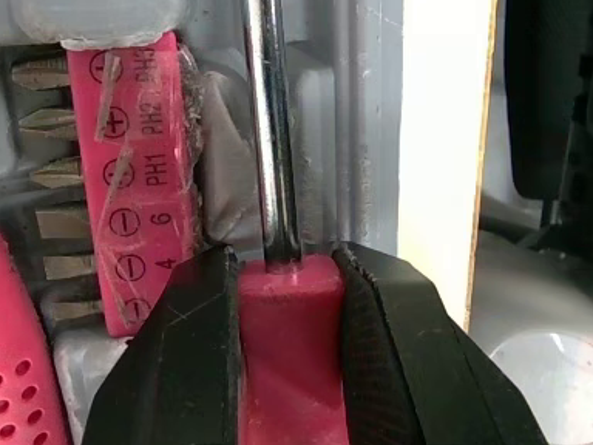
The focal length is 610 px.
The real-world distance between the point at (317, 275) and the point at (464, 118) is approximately 5 centimetres.
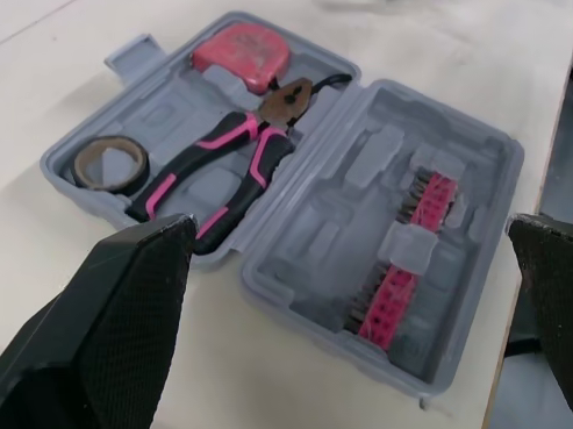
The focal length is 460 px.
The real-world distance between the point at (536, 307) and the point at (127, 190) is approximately 23 centimetres.
